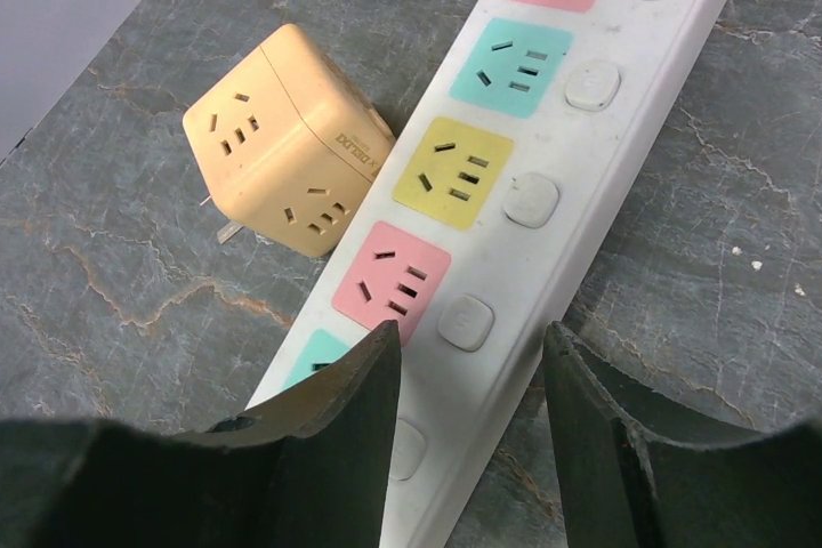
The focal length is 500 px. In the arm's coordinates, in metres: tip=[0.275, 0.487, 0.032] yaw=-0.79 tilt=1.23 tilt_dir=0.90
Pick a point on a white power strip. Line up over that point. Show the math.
White power strip: at (461, 257)
Going straight down, the gripper lands at: (472, 330)
Offset right in the image: about -0.002 m
Offset up in the image: about 0.023 m
Image right, in the arm's axes = (cos(yaw), sin(yaw)) = (cos(-0.79), sin(-0.79)) = (0.704, -0.710)
Image up, in the arm's axes = (-sin(yaw), cos(yaw)) = (0.710, 0.704)
Move = offset right * image right + offset up * image up = -0.002 * (0.704, -0.710) + 0.023 * (0.710, 0.704) = (0.015, 0.018) m
New position = tip + move = (0.275, 0.487) + (0.015, 0.018) = (0.290, 0.505) m
Distance to move = sqrt(0.015^2 + 0.018^2) = 0.023 m
Lined up to begin with (within 0.02 m)? 0.023 >= 0.02, so no
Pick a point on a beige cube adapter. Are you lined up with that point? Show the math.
Beige cube adapter: at (290, 139)
Going straight down, the gripper lands at: (472, 330)
Offset right in the image: about -0.053 m
Offset up in the image: about 0.061 m
Image right, in the arm's axes = (cos(yaw), sin(yaw)) = (cos(-0.79), sin(-0.79)) = (0.704, -0.710)
Image up, in the arm's axes = (-sin(yaw), cos(yaw)) = (0.710, 0.704)
Move = offset right * image right + offset up * image up = -0.053 * (0.704, -0.710) + 0.061 * (0.710, 0.704) = (0.006, 0.081) m
New position = tip + move = (0.275, 0.487) + (0.006, 0.081) = (0.281, 0.568) m
Distance to move = sqrt(0.006^2 + 0.081^2) = 0.081 m
Lined up (within 0.02 m)? 0.081 >= 0.02, so no
